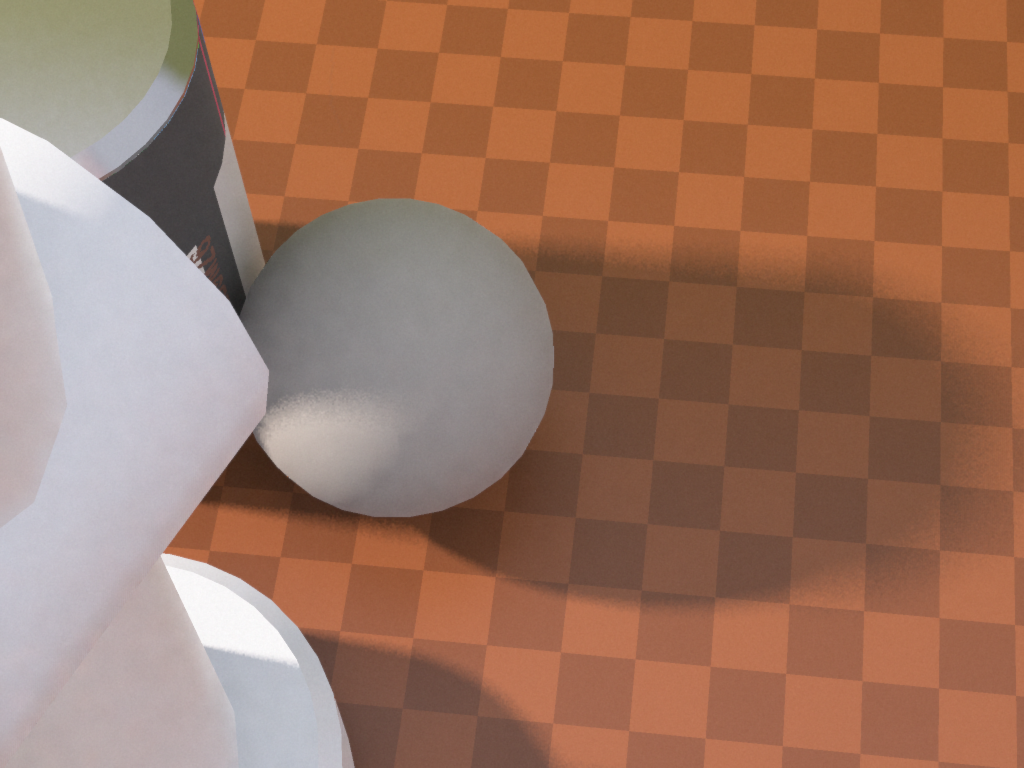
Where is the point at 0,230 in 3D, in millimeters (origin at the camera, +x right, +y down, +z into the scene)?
(-52, -16, 194)

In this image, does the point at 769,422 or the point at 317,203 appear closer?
the point at 769,422

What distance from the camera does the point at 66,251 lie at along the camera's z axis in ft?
0.764

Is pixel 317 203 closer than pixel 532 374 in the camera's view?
No

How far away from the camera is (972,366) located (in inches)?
17.01

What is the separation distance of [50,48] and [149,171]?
0.029 meters

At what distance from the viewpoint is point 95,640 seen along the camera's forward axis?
0.254 meters

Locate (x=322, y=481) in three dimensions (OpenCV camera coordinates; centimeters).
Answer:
(-3.8, 2.0, 38.2)

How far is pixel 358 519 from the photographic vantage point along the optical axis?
1.373ft

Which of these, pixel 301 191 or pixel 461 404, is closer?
pixel 461 404

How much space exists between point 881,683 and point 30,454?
225 mm

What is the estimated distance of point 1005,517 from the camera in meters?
0.413

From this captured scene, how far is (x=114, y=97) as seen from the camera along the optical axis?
33.9 centimetres

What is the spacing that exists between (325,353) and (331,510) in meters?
0.062

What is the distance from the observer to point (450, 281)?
0.372 metres

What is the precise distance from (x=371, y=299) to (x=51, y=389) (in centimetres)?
14.8

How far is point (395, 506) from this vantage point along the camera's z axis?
0.386 m

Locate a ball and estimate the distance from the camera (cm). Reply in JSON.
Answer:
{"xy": [398, 357], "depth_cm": 36.6}
